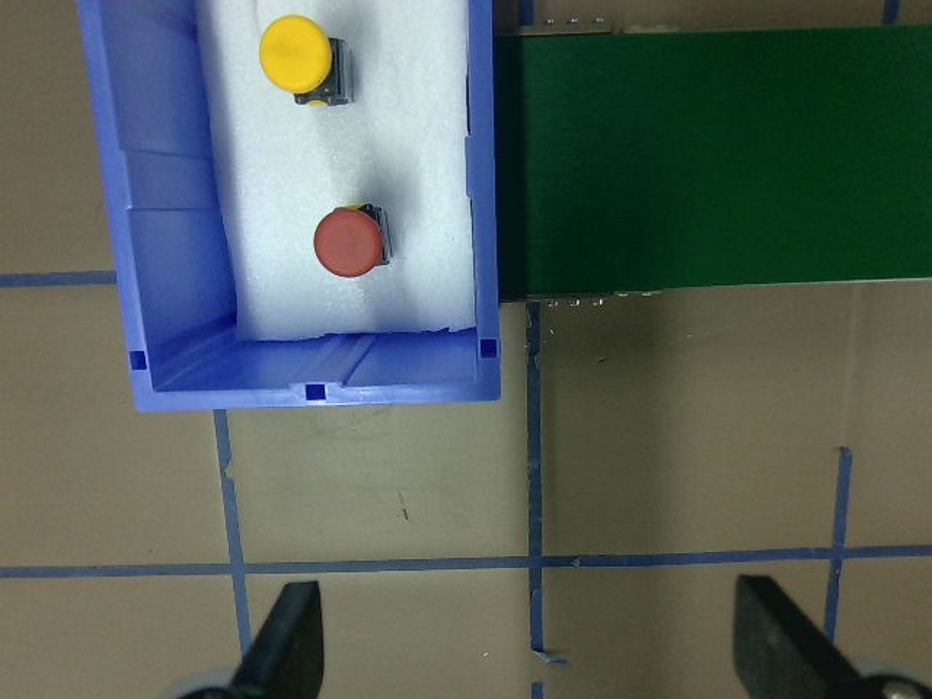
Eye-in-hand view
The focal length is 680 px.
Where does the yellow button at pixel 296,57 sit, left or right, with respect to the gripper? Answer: Left.
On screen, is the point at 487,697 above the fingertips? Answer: No.
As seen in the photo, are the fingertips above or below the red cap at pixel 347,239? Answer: Below.
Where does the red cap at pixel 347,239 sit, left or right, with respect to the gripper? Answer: Left.
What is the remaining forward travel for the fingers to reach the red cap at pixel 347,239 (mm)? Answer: About 228 mm.
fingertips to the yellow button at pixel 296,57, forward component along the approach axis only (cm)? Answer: About 22 cm.
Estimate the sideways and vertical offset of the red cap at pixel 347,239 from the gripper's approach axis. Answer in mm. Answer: 83 mm left; 95 mm up.
